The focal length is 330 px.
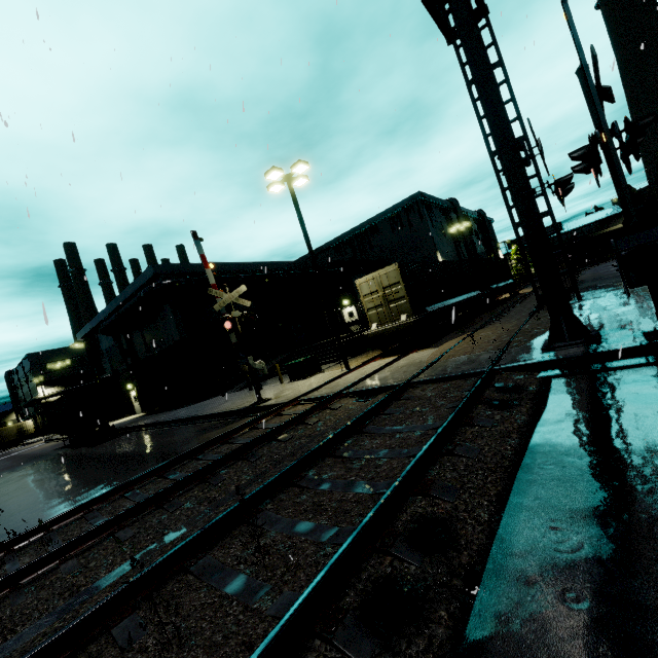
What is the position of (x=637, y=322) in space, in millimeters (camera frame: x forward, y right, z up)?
(7590, 7127, 154)

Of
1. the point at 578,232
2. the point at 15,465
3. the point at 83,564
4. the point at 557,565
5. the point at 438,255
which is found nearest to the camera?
the point at 557,565

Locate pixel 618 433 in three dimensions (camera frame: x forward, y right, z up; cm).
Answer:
(386, 340, -123)

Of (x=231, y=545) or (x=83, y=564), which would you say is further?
(x=83, y=564)

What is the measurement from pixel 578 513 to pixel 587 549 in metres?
0.43

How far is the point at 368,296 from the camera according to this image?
1666 centimetres

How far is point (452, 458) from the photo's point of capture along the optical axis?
14.0ft

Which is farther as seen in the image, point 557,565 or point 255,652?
point 557,565

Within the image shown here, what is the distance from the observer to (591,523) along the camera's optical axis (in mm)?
2693

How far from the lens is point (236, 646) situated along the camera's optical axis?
8.11 ft

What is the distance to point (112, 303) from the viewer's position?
97.3ft

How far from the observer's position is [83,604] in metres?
3.78

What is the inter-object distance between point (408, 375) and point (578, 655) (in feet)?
26.2

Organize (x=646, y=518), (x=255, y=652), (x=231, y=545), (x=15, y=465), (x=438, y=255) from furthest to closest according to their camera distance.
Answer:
(x=438, y=255) > (x=15, y=465) > (x=231, y=545) > (x=646, y=518) > (x=255, y=652)

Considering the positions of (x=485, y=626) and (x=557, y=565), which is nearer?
(x=485, y=626)

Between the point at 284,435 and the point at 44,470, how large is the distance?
15.8 meters

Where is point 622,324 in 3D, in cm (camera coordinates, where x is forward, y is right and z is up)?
(785, 701, 11)

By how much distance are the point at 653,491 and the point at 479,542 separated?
1.55m

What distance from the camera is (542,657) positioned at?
6.15 ft

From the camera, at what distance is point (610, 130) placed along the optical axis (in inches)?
231

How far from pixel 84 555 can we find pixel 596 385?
8.38 meters

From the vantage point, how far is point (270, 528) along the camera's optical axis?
398 centimetres

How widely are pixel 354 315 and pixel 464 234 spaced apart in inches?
1134
